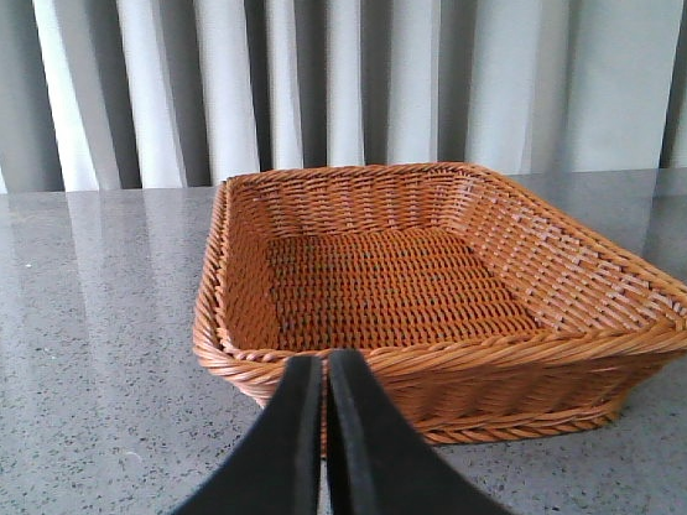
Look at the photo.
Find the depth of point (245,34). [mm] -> 727 millimetres
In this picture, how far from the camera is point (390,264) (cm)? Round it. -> 48 centimetres
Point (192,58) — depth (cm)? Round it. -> 75 centimetres
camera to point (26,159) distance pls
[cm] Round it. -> 75 centimetres
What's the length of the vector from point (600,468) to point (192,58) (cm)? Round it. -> 66 centimetres
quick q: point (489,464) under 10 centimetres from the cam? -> No
